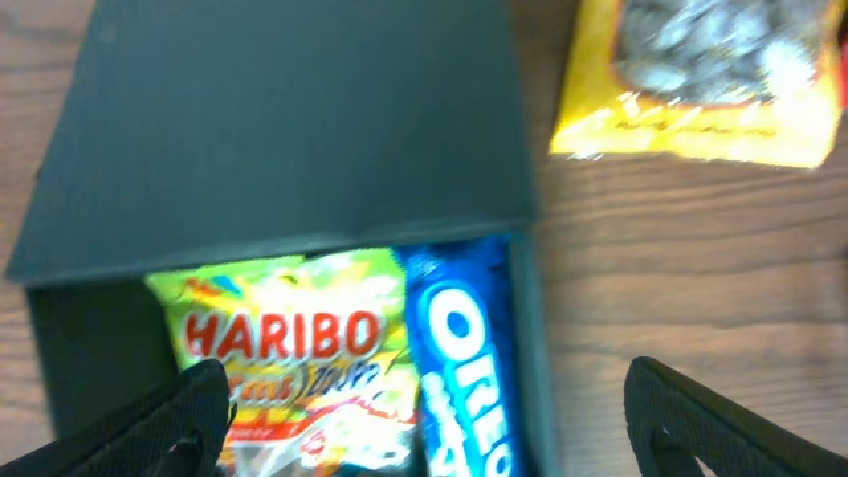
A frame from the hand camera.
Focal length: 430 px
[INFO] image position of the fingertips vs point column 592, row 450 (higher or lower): Higher.
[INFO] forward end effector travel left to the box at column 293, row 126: 9.0 cm.
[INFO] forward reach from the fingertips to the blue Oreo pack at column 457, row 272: 8.5 cm.
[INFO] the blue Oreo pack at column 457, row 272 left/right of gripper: Right.
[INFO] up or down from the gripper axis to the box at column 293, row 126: Up.
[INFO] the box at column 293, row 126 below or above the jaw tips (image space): Above.
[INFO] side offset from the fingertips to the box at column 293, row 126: 4.8 cm to the left.
